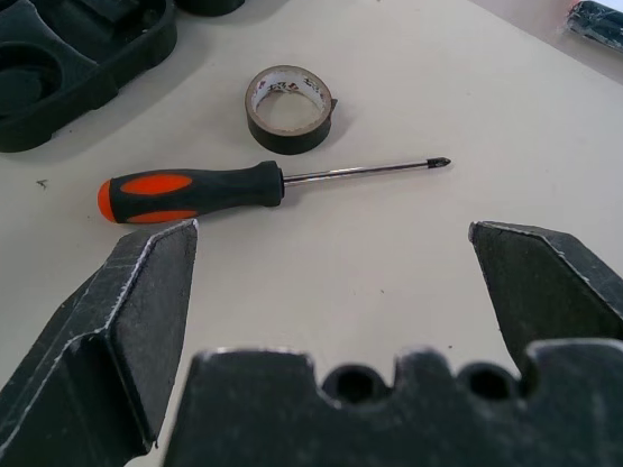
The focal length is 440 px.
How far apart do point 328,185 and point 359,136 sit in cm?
3.8

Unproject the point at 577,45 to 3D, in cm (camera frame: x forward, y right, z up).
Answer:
(29.0, 17.7, 12.5)

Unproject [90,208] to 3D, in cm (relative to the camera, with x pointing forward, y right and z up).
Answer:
(22.9, -11.5, 1.3)

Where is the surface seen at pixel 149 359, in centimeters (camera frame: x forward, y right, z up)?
(6.9, -2.5, -2.0)

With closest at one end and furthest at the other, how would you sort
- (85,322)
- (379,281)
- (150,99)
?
(85,322) < (379,281) < (150,99)

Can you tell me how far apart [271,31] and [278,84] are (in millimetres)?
57

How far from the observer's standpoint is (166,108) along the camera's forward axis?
26.1 cm

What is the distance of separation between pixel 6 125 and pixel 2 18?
0.07 m

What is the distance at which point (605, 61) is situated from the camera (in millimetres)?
284

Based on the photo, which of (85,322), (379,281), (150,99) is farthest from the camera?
(150,99)

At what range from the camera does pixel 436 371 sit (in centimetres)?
5.8

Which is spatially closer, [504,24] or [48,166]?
[48,166]

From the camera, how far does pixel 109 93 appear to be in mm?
257

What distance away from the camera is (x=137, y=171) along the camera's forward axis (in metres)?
0.24

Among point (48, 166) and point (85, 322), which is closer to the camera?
point (85, 322)

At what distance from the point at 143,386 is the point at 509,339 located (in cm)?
6.9

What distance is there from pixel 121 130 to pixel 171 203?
73mm

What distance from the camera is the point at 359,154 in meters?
0.25

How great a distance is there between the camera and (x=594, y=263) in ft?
0.23

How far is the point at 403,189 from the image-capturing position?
23.8cm

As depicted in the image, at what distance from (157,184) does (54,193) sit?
6.5cm

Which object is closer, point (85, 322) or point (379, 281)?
point (85, 322)

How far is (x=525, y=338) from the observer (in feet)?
0.27
